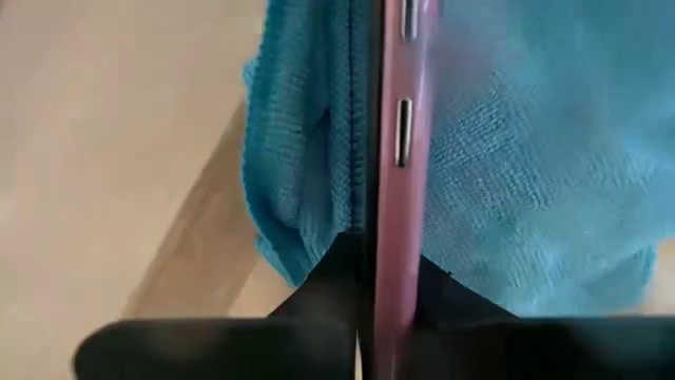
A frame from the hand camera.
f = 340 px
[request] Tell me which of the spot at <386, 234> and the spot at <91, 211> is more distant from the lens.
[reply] the spot at <91, 211>
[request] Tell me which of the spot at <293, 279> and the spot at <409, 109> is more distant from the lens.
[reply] the spot at <293, 279>
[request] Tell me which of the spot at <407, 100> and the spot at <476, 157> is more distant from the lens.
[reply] the spot at <476, 157>
